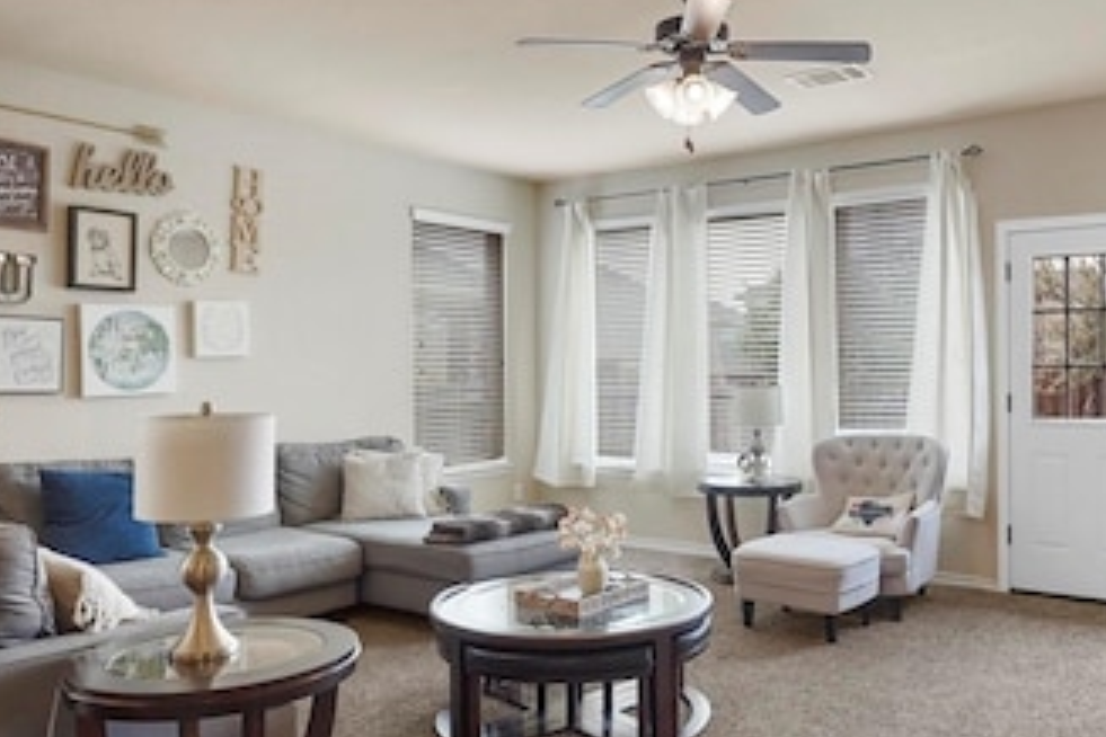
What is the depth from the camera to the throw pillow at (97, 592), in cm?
281.2
